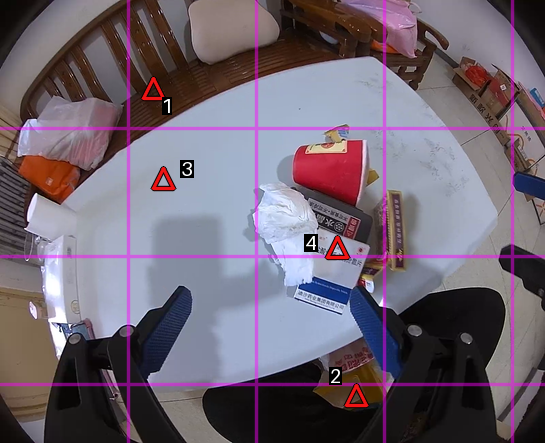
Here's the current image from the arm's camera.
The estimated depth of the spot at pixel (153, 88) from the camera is 75.6 cm.
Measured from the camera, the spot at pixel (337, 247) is 20.8 cm away.
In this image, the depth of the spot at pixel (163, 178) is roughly 31.1 cm.
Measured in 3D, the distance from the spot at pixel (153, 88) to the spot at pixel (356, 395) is 152.9 cm.
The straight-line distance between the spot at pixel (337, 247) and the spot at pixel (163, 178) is 28.7 cm.
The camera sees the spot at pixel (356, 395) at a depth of 45.6 cm.
